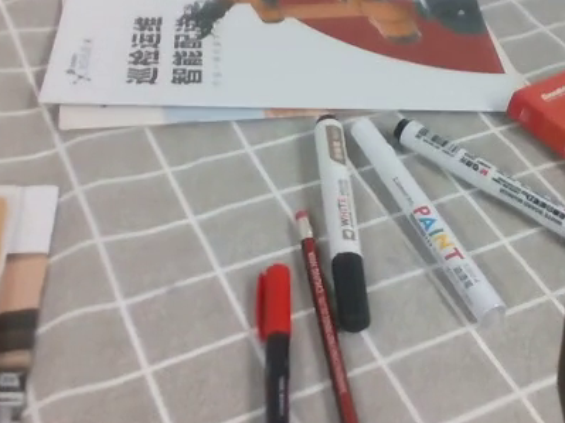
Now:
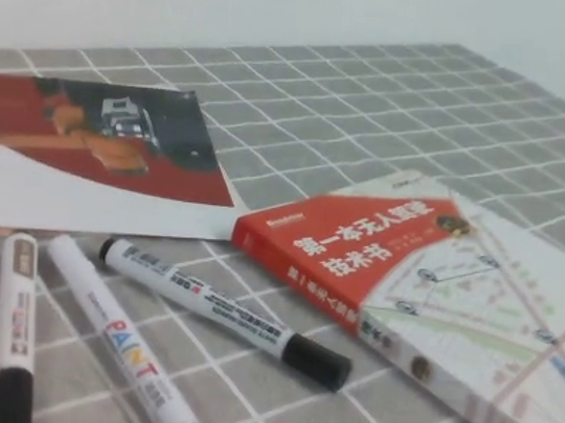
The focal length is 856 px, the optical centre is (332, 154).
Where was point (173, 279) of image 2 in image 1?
[462, 161]
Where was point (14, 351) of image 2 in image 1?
[345, 237]
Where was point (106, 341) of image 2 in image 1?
[413, 222]
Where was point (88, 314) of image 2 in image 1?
[394, 196]
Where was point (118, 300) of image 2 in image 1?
[417, 182]
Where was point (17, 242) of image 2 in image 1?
[328, 129]
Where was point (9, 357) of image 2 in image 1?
[341, 242]
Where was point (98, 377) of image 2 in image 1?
[410, 253]
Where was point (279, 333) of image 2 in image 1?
[564, 215]
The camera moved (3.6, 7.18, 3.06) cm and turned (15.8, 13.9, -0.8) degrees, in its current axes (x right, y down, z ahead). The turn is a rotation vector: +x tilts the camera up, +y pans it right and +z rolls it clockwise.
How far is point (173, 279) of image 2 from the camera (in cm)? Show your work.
In image 1: (462, 161)
Lens distortion: small
Corrected for the turn = (462, 161) rotated by (-15.8, -13.9, 0.8) degrees = (251, 404)
Shift in y = 404 - 279 = 125 px
Pixels from centre = 404 - 154 = 250 px
Depth = (focal length · move down - pixels from centre · move ahead) / shift = (856 · 7.18 - 250 · 3.06) / 125 = (6146.08 - 765) / 125 = 5381.08 / 125 = 43.0 cm
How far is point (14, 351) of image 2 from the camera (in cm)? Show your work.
In image 1: (345, 237)
Lens distortion: small
Corrected for the turn = (345, 237) rotated by (-15.8, -13.9, 0.8) degrees = (123, 494)
Shift in y = 494 - 351 = 143 px
Pixels from centre = 494 - 154 = 340 px
Depth = (focal length · move down - pixels from centre · move ahead) / shift = (856 · 7.18 - 340 · 3.06) / 143 = (6146.08 - 1040.4) / 143 = 5105.68 / 143 = 35.7 cm
